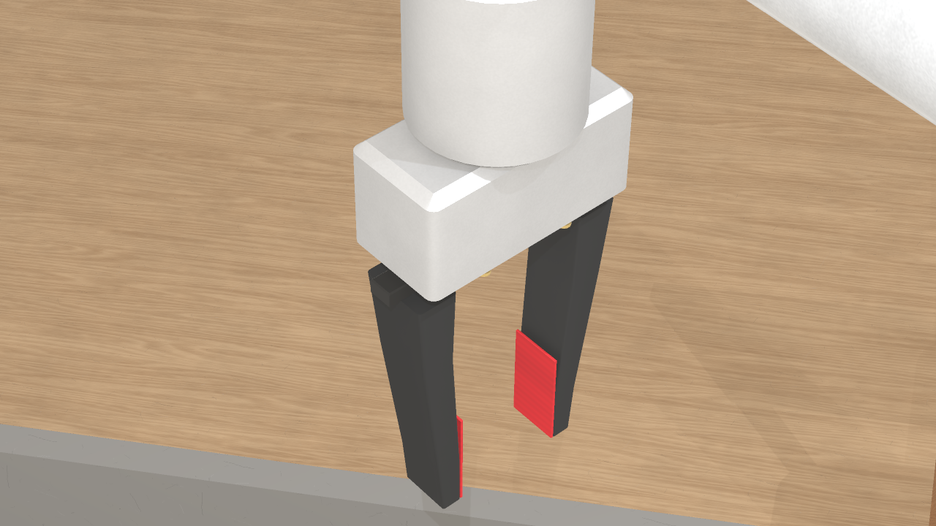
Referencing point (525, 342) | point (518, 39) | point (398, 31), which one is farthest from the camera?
point (398, 31)

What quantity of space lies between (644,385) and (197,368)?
555 millimetres

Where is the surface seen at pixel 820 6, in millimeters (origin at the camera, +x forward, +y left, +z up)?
(410, -68, 50)

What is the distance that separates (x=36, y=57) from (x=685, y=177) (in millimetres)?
1021

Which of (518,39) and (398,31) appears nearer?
(518,39)

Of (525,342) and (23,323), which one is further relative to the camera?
(23,323)

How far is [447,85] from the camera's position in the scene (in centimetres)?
60.7

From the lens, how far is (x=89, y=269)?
2806 millimetres

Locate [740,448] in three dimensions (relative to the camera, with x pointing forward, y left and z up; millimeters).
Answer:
(2475, -317, -217)

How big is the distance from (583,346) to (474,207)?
2007 millimetres

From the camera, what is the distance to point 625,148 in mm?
668

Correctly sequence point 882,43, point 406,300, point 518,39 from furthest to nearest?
point 406,300 > point 518,39 > point 882,43

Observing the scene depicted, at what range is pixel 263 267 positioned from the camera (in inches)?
109.73

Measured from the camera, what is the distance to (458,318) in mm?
2683

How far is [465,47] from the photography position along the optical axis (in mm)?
594

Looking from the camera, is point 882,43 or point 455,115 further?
point 455,115

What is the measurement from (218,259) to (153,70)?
47.3 centimetres

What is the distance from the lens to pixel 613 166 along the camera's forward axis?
669 millimetres

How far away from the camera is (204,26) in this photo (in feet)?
10.638

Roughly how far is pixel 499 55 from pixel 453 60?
14 mm

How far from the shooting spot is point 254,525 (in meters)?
1.105

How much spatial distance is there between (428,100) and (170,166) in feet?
7.847

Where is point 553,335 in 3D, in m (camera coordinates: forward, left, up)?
(0.728, -0.029, -0.025)
